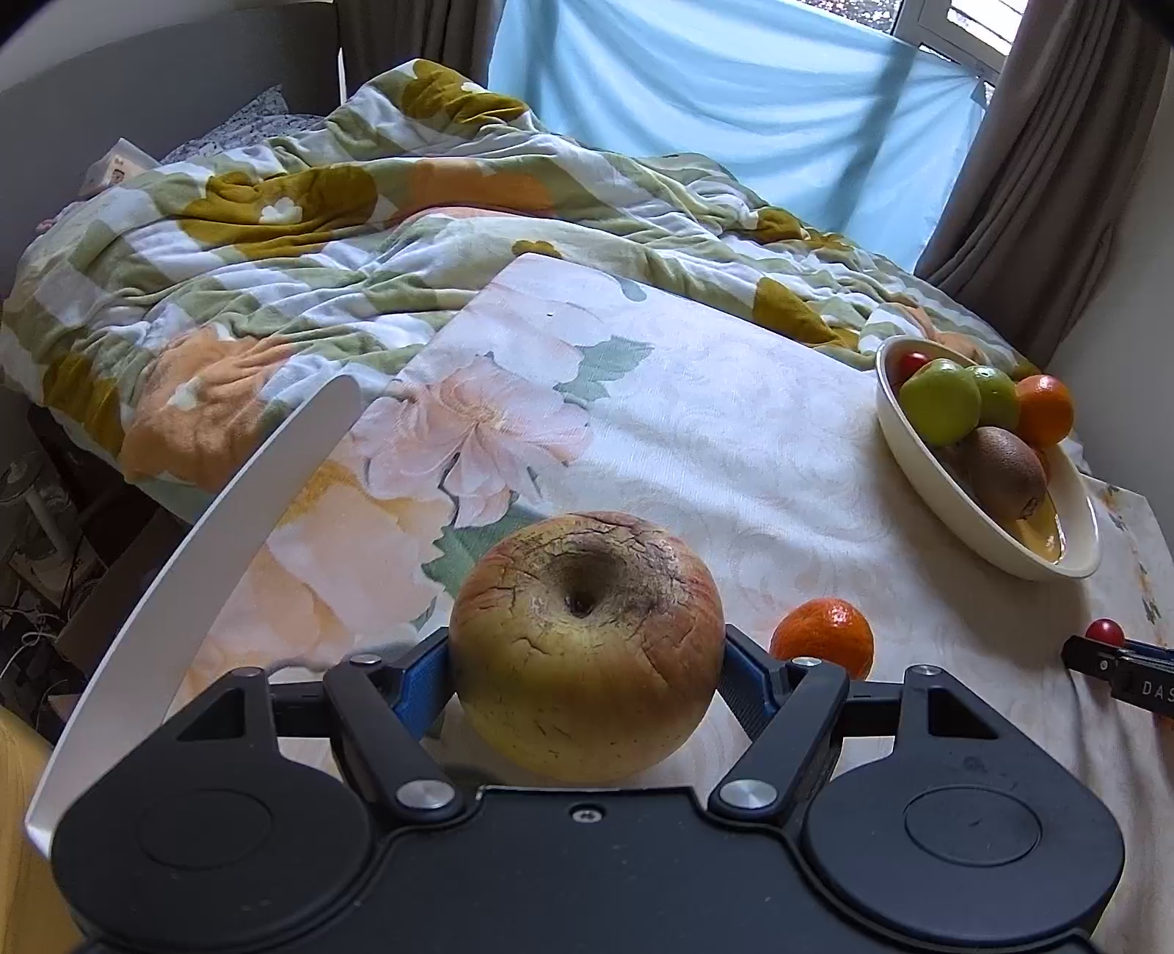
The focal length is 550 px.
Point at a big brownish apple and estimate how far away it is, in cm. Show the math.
Pixel: (585, 630)
Edge pixels: (450, 647), (723, 647)
Apparent span = 723 - 450 = 273 px
Physical span ≈ 6.2 cm
Distance from the camera = focal length × physical span / apparent span = 550 × 6.2 / 273 = 12.5 cm
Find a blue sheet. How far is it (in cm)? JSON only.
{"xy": [850, 127], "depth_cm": 103.4}
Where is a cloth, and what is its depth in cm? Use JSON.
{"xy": [1021, 240], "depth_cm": 93.0}
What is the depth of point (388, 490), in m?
0.196
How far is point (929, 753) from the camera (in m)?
0.062
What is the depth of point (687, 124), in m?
1.158
